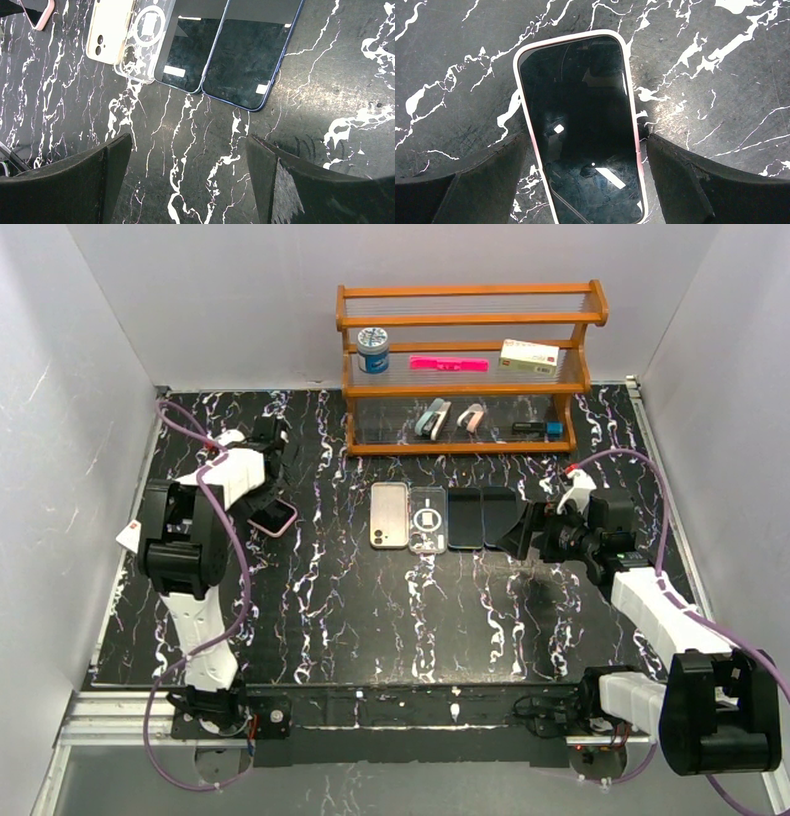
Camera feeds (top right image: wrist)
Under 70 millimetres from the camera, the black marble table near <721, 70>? No.
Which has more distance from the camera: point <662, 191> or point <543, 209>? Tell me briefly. point <543, 209>
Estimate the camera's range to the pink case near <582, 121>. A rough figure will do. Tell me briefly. Around 142 millimetres.
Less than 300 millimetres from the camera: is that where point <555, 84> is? Yes.
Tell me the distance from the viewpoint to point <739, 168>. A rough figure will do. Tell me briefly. Somewhere near 156 millimetres.
